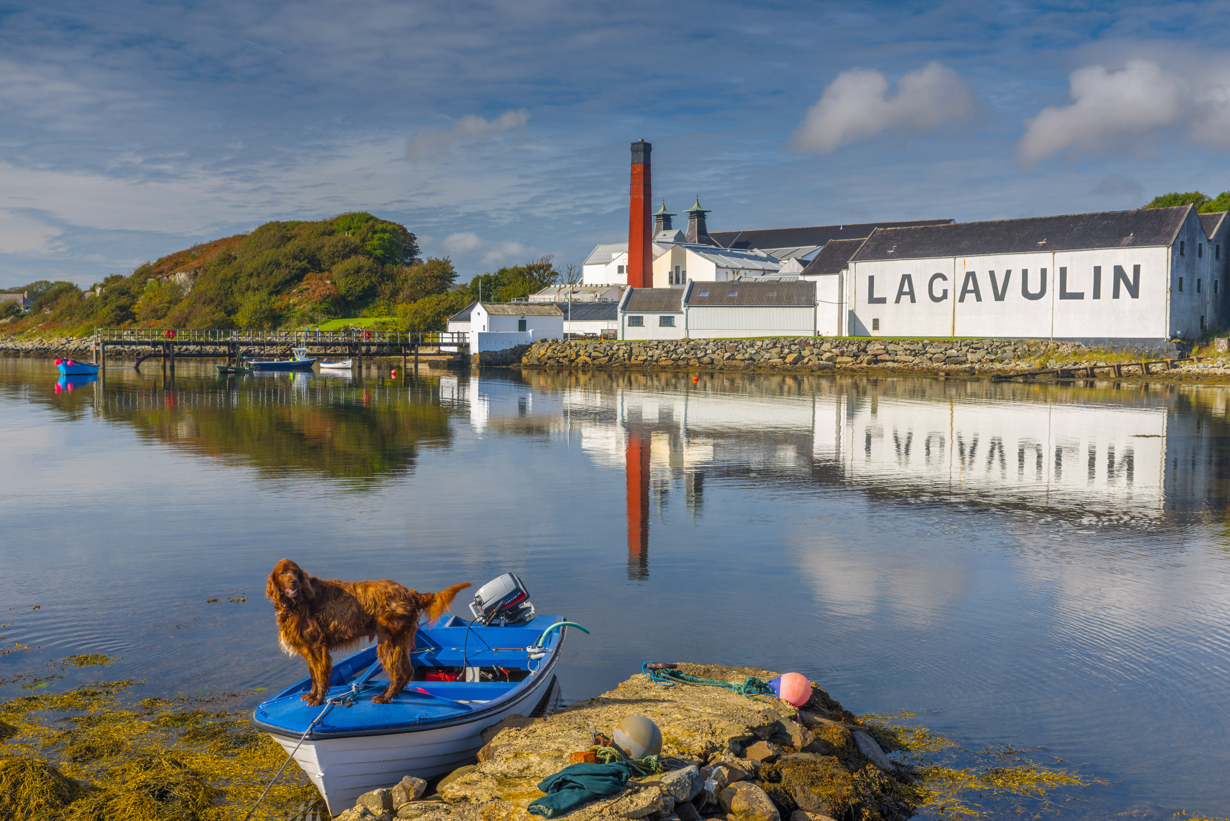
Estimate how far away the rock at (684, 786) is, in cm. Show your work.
Edge pixels: (666, 791), (702, 778)
Physical size ≈ 26.1 cm
Size in the image = √((702 - 666)² + (791 - 778)²) = 38 px
Focal length ≈ 900 px
Depth = focal length × physical size / size in the image = 900 × 26.1 / 38 = 618.2 cm
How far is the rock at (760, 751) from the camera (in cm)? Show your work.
Edge pixels: (744, 751), (780, 751)
Physical size ≈ 28.0 cm
Size in the image = 780 - 744 = 36 px
Depth = focal length × physical size / size in the image = 900 × 28.0 / 36 = 700.0 cm
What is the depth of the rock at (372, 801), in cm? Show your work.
Edge pixels: (356, 802), (392, 805)
Physical size ≈ 26.6 cm
Size in the image = √((392 - 356)² + (805 - 802)²) = 36 px
Depth = focal length × physical size / size in the image = 900 × 26.6 / 36 = 665.0 cm
